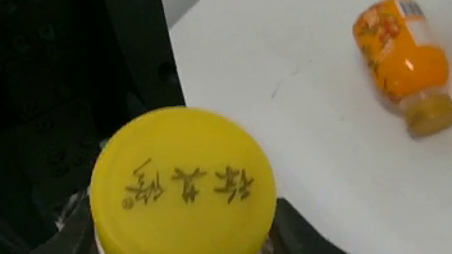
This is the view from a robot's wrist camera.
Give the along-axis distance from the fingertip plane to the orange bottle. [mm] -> 237 millimetres
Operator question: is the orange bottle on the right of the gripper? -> yes
